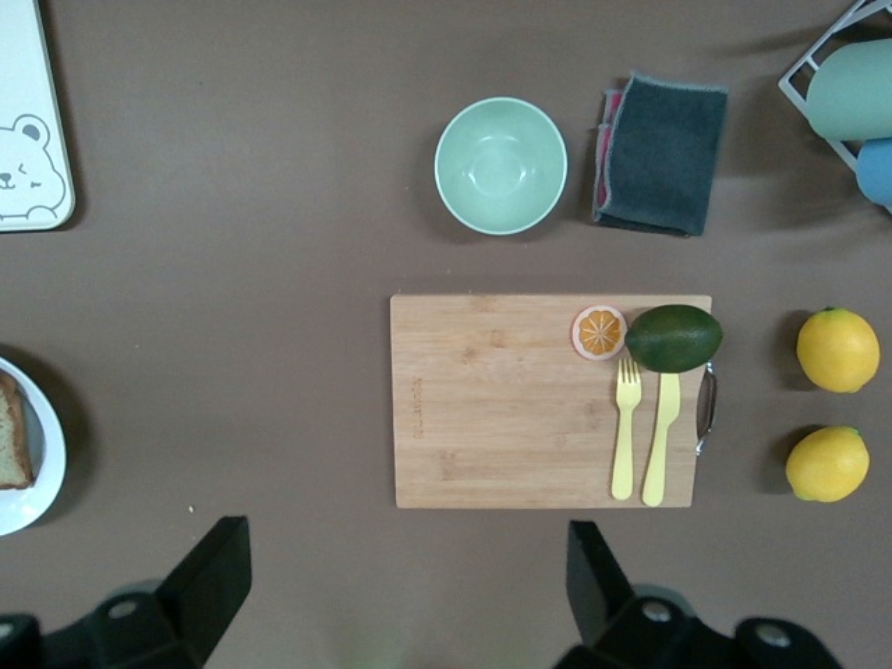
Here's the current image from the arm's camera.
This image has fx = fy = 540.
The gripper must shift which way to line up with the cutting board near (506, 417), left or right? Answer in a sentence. To center on the cutting board near (506, 417), the arm must translate right.
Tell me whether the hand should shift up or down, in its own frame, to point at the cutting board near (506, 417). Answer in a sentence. In the tool frame, pointing straight at the cutting board near (506, 417) requires the gripper to move down.
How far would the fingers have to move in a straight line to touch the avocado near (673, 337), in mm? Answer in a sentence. The straight-line distance between the gripper tips and the avocado near (673, 337) is 404 millimetres.
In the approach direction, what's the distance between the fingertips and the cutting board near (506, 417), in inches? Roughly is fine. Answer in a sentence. Counting only the direction the gripper points, the cutting board near (506, 417) is ahead of the jaw tips by 16 inches.
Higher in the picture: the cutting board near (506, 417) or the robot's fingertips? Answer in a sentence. The cutting board near (506, 417) is higher in the picture.
